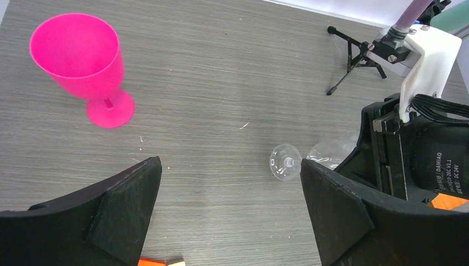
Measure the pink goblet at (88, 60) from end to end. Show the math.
Real size ≈ 18.0 cm
Endpoints: (49, 19), (134, 108)
Size in pixels = √((134 - 49)² + (108 - 19)²) = 123 px
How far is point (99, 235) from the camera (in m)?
0.082
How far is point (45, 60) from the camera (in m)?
0.258
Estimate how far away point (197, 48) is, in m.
0.485
